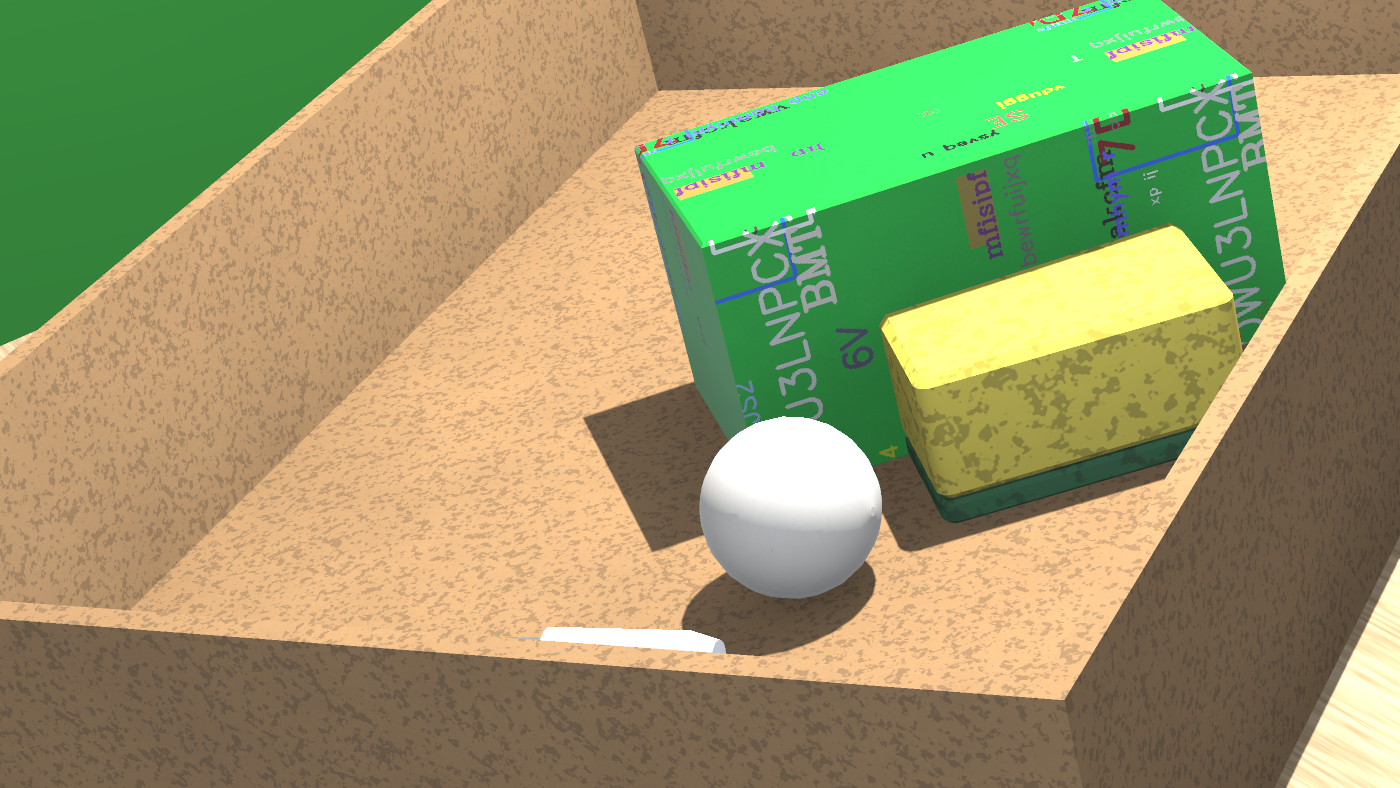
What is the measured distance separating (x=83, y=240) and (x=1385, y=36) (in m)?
0.623

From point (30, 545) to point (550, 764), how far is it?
0.207 m

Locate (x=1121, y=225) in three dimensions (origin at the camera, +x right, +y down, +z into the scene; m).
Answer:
(0.097, -0.039, 0.747)

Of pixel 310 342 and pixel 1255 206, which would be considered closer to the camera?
pixel 1255 206

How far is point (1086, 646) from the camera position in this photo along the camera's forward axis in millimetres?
538

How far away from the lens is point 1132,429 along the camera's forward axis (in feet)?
2.371

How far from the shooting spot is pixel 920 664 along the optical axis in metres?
0.679

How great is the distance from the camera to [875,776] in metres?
0.553

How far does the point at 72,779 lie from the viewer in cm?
65.0

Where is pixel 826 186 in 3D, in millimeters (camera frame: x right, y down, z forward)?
(29, -47, 736)

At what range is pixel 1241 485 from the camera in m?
0.598

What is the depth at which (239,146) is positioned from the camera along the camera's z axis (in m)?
1.343

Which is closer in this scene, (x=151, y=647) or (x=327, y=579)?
(x=151, y=647)

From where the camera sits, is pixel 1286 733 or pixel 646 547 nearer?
pixel 1286 733

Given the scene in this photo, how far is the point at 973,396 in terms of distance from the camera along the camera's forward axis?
71.2 cm

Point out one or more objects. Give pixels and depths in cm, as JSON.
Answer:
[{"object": "ball", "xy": [790, 507], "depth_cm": 68.9}]

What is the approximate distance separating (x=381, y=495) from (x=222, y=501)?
1.63 inches

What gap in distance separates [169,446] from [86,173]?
1.791 ft
